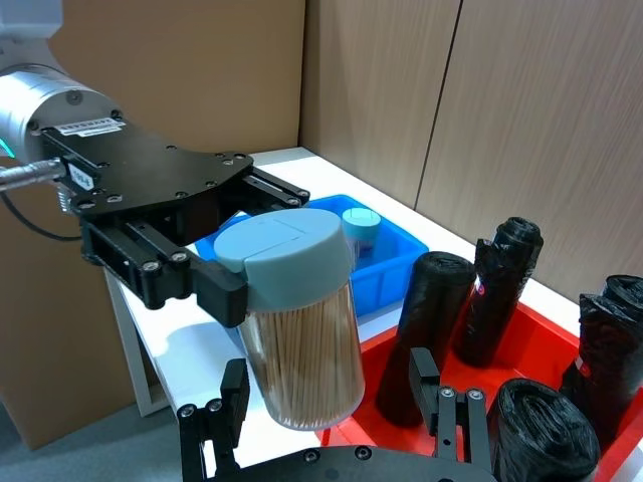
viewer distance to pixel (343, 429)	269 mm
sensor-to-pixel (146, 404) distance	1012 mm
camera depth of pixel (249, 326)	149 mm
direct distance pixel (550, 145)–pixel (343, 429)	447 mm
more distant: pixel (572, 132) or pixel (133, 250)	Pixel (572, 132)
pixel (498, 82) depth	541 mm
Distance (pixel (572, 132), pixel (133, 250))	528 mm
